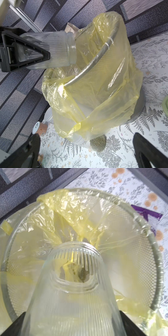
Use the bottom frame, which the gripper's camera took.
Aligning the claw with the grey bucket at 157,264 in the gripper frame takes 4.8 inches right and 0.6 inches up.
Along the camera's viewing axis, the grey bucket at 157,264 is 5.6 inches out.
